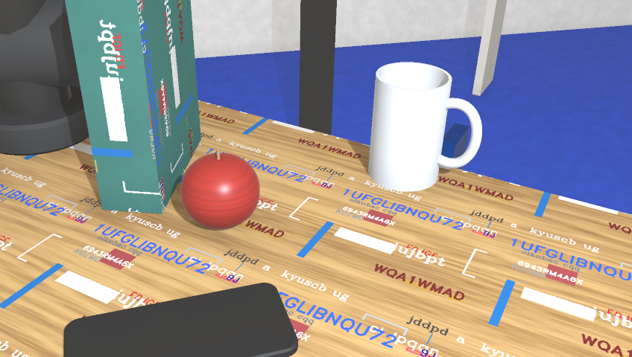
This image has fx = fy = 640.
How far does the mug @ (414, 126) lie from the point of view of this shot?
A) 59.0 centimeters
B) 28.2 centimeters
A)
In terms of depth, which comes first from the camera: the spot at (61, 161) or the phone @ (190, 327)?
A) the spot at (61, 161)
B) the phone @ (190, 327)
B)
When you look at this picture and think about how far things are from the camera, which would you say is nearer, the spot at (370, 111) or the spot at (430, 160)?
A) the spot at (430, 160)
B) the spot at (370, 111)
A)
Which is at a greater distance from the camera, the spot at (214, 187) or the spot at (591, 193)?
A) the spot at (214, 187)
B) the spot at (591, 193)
B)
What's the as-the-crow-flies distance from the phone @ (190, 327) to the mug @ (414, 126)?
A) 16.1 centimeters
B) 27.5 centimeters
B)
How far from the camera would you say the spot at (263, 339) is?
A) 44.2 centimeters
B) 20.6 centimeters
A)
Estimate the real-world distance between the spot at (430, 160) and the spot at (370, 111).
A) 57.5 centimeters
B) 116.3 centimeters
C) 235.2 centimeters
C)
